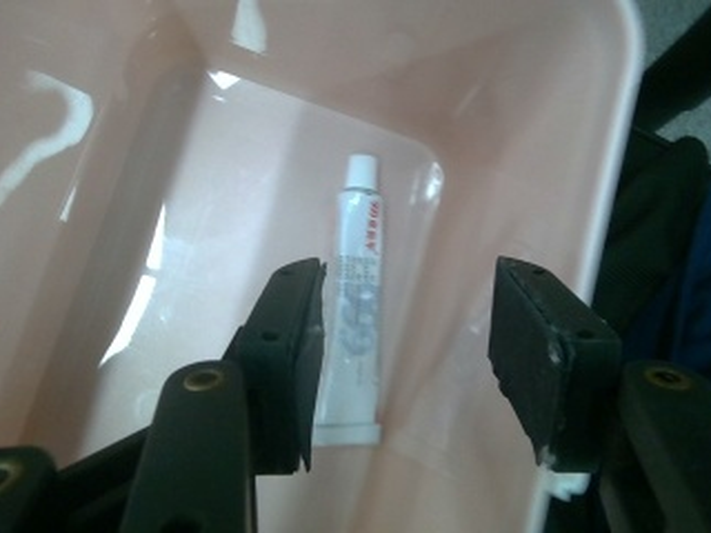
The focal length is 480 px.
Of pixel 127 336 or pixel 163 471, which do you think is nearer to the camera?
pixel 163 471

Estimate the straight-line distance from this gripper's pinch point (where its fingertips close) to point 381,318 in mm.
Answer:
105

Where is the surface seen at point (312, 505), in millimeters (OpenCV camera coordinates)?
(-19, 107, 216)

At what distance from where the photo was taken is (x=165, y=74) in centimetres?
21.8

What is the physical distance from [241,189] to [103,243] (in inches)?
2.47

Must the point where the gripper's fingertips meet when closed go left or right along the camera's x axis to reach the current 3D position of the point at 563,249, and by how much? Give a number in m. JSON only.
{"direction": "right", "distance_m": 0.042}

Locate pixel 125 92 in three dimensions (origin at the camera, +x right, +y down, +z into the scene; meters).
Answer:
(-0.100, -0.076, 0.211)

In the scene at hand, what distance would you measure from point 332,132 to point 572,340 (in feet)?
0.602

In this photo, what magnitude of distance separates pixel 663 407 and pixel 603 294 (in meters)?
0.272

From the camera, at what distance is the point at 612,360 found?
0.231ft

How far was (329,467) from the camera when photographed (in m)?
0.218

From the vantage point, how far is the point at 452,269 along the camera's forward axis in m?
0.221

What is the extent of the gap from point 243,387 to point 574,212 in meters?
0.095

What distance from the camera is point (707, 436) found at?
56 millimetres

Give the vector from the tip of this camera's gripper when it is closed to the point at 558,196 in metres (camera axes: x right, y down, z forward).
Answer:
(0.045, -0.027, 0.018)

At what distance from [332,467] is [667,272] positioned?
0.244 metres

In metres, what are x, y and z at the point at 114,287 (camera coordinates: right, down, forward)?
(-0.103, 0.009, 0.207)

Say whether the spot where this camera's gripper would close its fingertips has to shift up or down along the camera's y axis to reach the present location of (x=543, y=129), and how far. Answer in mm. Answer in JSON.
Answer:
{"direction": "up", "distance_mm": 50}

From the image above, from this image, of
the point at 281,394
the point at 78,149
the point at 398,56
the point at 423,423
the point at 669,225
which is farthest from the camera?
the point at 669,225

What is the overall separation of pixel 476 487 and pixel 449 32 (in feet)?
0.475

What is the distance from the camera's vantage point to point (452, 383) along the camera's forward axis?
0.749 ft

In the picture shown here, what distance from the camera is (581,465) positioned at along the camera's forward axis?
0.248 ft

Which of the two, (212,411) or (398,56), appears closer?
(212,411)

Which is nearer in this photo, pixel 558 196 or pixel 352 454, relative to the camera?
pixel 558 196

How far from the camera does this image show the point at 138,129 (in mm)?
214

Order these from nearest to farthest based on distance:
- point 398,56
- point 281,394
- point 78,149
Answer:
point 281,394 < point 398,56 < point 78,149

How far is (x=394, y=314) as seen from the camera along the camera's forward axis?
23.0 cm
